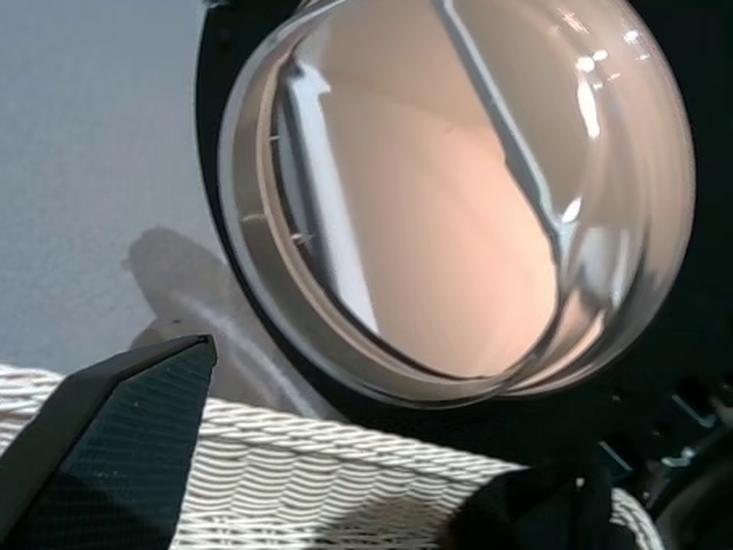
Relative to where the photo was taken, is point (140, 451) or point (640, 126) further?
point (640, 126)

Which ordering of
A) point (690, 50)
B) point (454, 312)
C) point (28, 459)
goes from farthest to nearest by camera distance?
point (454, 312), point (690, 50), point (28, 459)

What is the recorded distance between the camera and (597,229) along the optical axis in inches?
12.84

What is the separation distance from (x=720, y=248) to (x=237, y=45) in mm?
342

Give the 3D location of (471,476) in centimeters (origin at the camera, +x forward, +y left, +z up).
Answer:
(34.9, -5.9, -11.4)

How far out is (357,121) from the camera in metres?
0.398

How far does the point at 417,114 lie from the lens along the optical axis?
1.226 ft

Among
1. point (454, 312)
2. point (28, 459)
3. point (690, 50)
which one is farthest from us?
point (454, 312)

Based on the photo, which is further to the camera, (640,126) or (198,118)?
(198,118)

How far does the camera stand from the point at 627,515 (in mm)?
398

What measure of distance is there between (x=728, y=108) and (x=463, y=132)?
0.447 feet

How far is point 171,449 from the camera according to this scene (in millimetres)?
94

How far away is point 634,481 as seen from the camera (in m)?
0.408

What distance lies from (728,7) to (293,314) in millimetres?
325

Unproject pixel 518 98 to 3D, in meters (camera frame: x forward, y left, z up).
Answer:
(0.321, -0.078, 0.090)

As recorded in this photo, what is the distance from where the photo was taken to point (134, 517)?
0.272 feet

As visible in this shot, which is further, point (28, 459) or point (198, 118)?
point (198, 118)

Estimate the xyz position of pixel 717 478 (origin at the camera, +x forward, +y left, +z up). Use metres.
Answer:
(0.378, -0.223, -0.129)

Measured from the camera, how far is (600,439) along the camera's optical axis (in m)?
0.397

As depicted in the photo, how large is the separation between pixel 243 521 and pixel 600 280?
8.91 inches

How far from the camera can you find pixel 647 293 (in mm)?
334

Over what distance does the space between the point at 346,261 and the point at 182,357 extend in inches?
13.80

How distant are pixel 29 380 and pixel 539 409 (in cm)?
29.6
